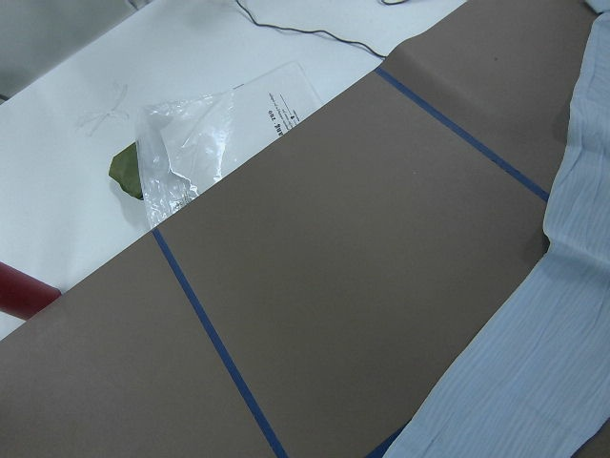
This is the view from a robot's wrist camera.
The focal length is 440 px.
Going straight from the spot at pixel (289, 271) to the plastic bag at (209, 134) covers 398 millimeters.
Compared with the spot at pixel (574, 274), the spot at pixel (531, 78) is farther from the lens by 126 millimeters.
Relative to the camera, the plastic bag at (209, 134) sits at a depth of 825 millimeters.
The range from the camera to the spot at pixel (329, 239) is 549 millimeters.
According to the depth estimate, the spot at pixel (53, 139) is 937 millimeters from the camera.
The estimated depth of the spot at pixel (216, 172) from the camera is 770 millimeters.
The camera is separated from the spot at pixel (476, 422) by 420 millimeters.
